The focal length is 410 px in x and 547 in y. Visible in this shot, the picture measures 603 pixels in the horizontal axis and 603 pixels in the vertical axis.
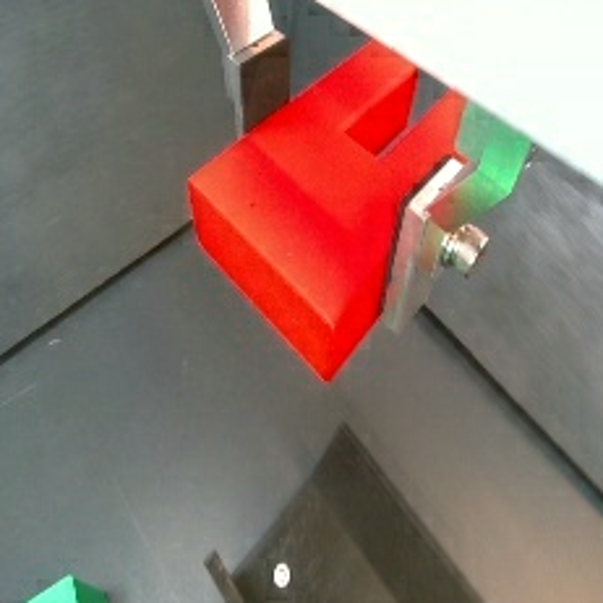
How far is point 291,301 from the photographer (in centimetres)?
12.3

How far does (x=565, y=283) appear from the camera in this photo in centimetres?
29.7

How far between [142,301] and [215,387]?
0.293 ft

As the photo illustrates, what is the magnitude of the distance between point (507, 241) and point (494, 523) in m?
0.157

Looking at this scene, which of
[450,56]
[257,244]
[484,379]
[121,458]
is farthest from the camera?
[484,379]

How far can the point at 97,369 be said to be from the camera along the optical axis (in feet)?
1.033

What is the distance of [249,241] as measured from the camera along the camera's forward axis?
12.7 centimetres

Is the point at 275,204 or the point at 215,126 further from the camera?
the point at 215,126

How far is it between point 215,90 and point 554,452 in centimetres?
36.2

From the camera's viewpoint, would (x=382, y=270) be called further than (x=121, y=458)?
No

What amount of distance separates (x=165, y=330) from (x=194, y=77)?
172 mm

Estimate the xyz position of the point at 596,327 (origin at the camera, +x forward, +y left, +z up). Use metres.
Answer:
(0.288, -0.209, -0.014)

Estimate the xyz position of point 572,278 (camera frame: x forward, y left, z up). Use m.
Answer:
(0.295, -0.197, 0.013)

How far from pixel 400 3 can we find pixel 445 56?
1.2 cm

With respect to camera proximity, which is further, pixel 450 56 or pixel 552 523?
pixel 552 523

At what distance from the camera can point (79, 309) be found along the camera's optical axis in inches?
13.28

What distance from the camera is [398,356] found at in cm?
33.4

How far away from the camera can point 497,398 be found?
322mm

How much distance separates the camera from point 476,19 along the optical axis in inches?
2.68

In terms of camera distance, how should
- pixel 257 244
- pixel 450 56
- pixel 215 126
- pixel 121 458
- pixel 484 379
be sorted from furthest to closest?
pixel 215 126 > pixel 484 379 > pixel 121 458 > pixel 257 244 > pixel 450 56

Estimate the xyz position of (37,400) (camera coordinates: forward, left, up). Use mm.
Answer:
(301, 197, -56)

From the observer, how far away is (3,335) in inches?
12.09

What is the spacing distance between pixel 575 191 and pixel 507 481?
16.5 centimetres
